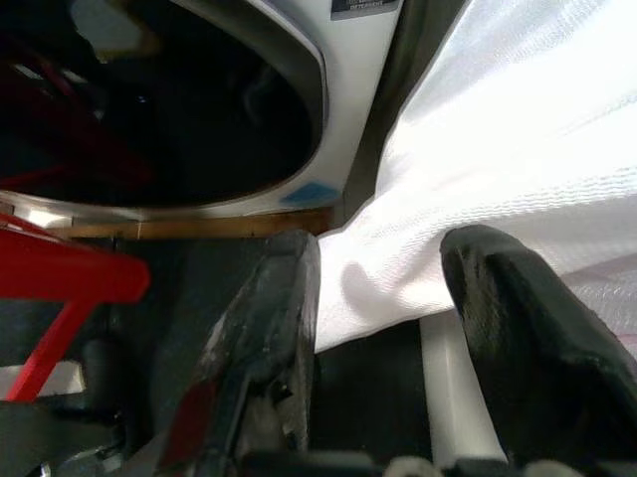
(1) what depth is point 408,397 at
[A] 2975 millimetres
[B] 631 millimetres
[C] 1370 millimetres
Solution: B
(2) How far into the scene is point 482,337, counting from the camera?
[A] 133 millimetres
[B] 79 millimetres
Solution: B
(3) Which is farther out, point 564,186 or point 67,379?
[A] point 67,379
[B] point 564,186
Solution: A
(4) Point 67,379 to point 482,337, how far?
[A] 460 millimetres
[B] 1888 millimetres
[C] 736 millimetres
[D] 1179 millimetres
Solution: C
(5) How long would a straight line from point 143,299 to point 408,397 be?
[A] 456 millimetres
[B] 233 millimetres
[C] 1745 millimetres
[D] 892 millimetres
Solution: A
(6) Which sits closer to the camera, point 498,46 or point 143,299, in this frame?
[A] point 498,46
[B] point 143,299
Solution: A
(7) is point 480,201 closer than 200 millimetres to the camera
[A] No
[B] Yes
Solution: B
(8) Taking depth into account, what's the distance between point 498,46 and point 480,201?
[A] 99 millimetres
[B] 193 millimetres
[C] 51 millimetres
Solution: A
